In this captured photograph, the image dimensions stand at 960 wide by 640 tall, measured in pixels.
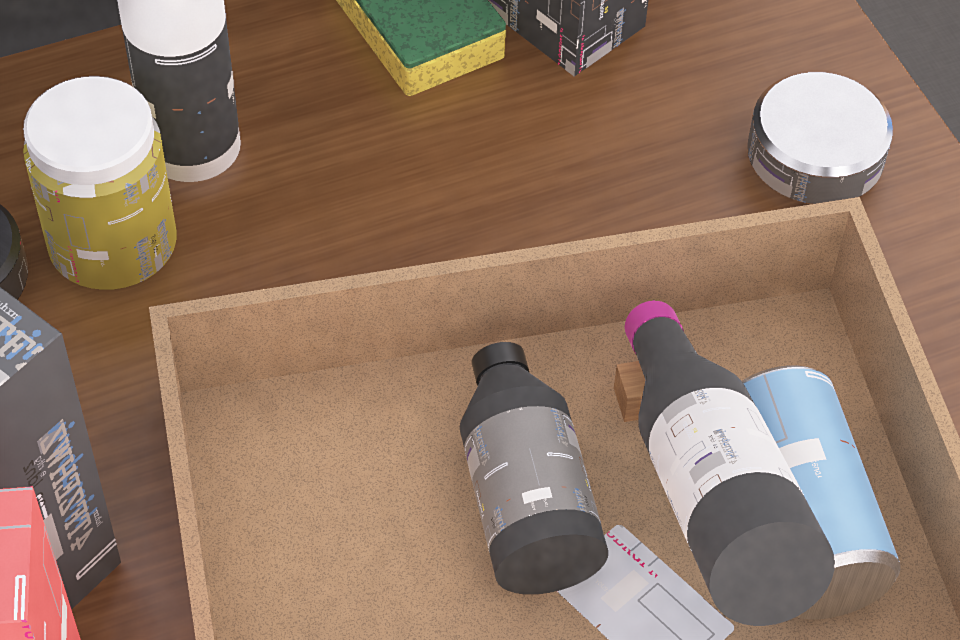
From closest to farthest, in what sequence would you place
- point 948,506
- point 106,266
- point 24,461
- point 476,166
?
point 24,461
point 948,506
point 106,266
point 476,166

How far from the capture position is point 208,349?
109.5cm

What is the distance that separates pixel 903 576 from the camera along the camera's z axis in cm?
106.2

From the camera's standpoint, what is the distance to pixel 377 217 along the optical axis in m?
1.20

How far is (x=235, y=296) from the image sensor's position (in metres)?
1.07

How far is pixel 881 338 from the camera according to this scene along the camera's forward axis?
3.600ft

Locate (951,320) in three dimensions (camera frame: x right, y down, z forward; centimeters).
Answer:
(27.6, 0.0, 116.6)

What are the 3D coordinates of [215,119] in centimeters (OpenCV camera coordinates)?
(-15.7, -11.9, 118.2)

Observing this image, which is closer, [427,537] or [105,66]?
[427,537]

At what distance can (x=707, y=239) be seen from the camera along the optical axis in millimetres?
1110

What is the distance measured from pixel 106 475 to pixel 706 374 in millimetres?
335

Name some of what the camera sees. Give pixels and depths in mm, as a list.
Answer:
- jar [99, 182]: 1088 mm
- can [819, 137]: 1201 mm

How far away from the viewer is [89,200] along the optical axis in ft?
3.59

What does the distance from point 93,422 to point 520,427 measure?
248mm

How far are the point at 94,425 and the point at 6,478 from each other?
193mm

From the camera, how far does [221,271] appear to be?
3.861 ft

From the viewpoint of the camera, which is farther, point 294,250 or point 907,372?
point 294,250

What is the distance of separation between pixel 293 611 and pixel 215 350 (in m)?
0.15
